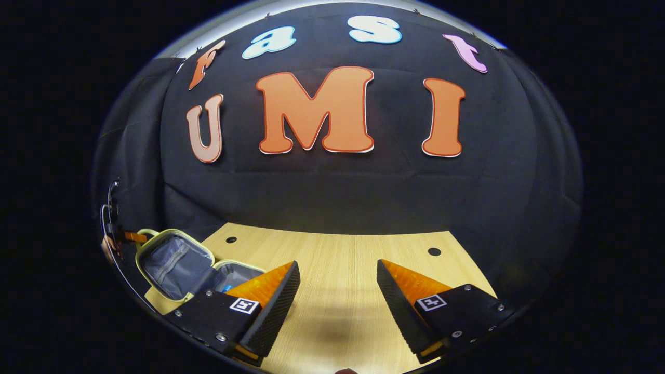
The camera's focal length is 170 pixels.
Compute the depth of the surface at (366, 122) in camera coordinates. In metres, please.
0.43 m
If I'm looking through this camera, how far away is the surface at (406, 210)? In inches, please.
22 in
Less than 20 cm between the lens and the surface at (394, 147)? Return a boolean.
false
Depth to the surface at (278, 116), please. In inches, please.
17 in
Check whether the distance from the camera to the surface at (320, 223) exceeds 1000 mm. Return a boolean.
false
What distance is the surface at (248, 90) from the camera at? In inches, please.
16 in
